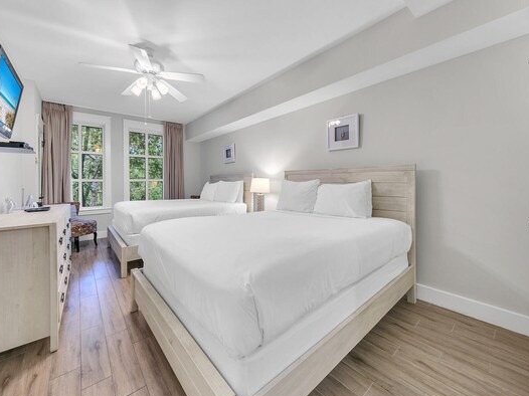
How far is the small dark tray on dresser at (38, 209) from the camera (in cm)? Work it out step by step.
Endpoints: (24, 211), (50, 207)
Actual span ≈ 24.4 cm
Span in the image = √((50 - 24)² + (211 - 207)²) = 26 px
Focal length ≈ 240 px
Distance = focal length × actual span / span in the image = 240 × 24.4 / 26 = 225.2 cm
